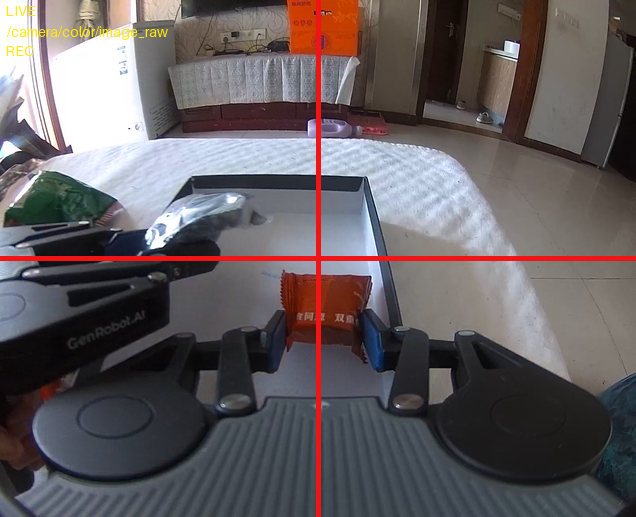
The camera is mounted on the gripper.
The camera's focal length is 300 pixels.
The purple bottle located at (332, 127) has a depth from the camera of 1.7 m.
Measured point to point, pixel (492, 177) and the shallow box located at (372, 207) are 1.7 m apart.
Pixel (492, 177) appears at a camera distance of 1.6 m.
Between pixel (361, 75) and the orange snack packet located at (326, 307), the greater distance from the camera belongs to pixel (361, 75).
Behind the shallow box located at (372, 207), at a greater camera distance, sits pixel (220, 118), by 1.6 m.
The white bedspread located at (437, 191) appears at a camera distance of 0.3 m.
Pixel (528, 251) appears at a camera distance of 1.1 m.
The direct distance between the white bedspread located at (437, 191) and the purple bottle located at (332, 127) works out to 1.5 m.
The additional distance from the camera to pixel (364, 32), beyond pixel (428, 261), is 1.4 m.
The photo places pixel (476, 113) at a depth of 2.8 m.
